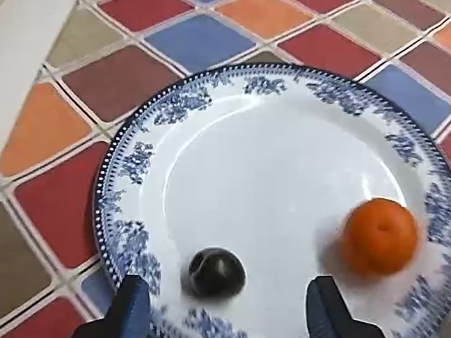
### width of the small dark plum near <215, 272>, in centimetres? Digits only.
2.6

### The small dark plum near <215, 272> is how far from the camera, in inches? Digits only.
7.4

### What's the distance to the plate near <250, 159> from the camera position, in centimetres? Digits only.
25.5

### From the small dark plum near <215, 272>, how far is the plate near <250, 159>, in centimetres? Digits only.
8.8

